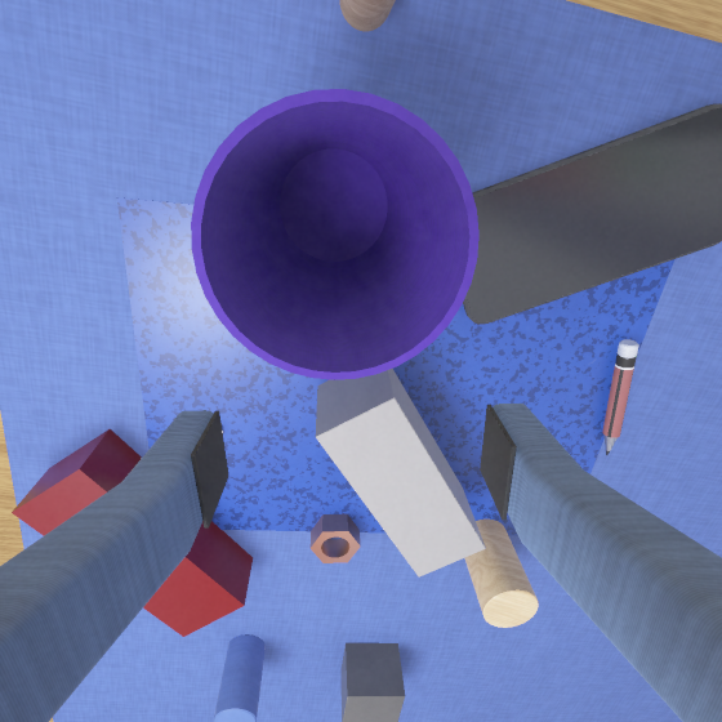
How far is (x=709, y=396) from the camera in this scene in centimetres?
31.8

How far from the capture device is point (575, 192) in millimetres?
243

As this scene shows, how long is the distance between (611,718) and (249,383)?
0.55 meters

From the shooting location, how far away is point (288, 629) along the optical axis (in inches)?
15.66

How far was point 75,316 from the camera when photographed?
0.866 feet

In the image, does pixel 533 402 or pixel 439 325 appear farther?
pixel 533 402

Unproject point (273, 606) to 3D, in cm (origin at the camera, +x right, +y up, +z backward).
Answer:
(-7.3, -20.7, -38.3)

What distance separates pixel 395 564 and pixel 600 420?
0.19m

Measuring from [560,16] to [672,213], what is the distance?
11.8 cm

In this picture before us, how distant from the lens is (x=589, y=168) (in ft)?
0.78

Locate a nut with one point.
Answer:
(337,546)

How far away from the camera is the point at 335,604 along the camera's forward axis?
387 mm

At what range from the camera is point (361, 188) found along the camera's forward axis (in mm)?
239

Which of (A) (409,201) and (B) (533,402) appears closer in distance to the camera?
(A) (409,201)

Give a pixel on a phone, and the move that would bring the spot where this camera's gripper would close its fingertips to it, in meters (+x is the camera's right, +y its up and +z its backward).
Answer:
[598, 215], offset (0.132, 0.099, -0.138)

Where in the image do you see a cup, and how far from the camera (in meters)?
[334, 234], 0.248 meters

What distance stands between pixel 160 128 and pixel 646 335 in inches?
12.13

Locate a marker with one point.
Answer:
(619, 391)

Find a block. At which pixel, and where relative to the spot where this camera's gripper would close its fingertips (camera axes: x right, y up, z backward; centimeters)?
(397, 469), offset (2.2, -4.2, -14.4)

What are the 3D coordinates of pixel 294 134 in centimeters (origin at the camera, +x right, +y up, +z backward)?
(-2.4, 8.2, -16.5)

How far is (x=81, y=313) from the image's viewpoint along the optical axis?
0.26 meters

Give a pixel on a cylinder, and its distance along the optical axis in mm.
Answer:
[500,579], 306 mm

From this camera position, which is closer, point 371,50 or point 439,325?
point 439,325
